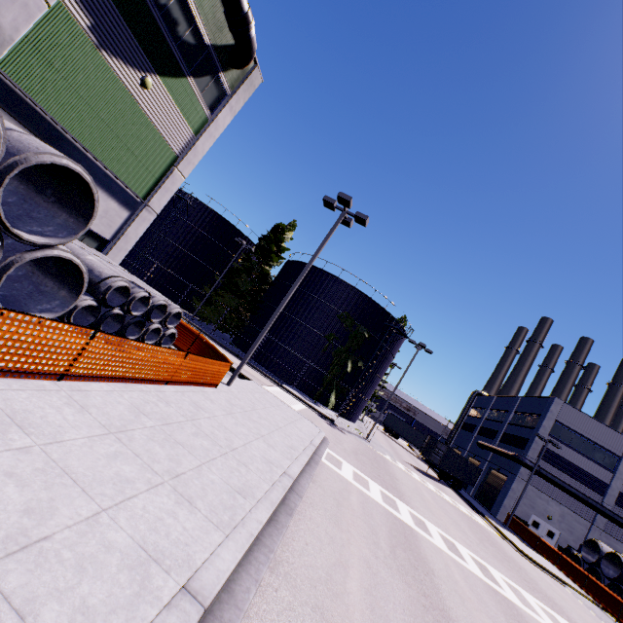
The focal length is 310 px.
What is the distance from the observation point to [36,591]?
8.25 feet

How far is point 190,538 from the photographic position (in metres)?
4.04

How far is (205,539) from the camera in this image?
4.19 m

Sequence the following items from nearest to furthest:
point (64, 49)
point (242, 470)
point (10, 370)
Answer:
1. point (10, 370)
2. point (242, 470)
3. point (64, 49)

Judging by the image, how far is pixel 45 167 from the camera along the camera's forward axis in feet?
25.5

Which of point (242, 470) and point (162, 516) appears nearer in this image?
point (162, 516)

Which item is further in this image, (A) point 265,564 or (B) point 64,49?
(B) point 64,49

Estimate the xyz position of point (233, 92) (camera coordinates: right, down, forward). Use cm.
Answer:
(-428, -1195, 1703)

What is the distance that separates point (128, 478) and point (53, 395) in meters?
2.06

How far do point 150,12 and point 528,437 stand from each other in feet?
158

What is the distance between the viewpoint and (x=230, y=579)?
409cm

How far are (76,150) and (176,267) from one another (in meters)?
26.2

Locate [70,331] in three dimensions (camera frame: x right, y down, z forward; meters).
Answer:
(-4.13, 0.34, 5.34)

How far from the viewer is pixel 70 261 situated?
8.02 metres

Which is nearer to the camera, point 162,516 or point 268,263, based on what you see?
point 162,516

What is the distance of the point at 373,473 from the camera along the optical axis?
16609 millimetres

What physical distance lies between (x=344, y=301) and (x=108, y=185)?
2309cm

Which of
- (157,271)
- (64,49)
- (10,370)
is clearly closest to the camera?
(10,370)

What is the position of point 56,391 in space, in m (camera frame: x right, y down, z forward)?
(-4.32, 1.36, 5.29)

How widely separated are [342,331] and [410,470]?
14152 mm

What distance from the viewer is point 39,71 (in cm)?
1019

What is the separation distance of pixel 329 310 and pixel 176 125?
2130cm

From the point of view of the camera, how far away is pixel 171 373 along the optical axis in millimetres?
8711
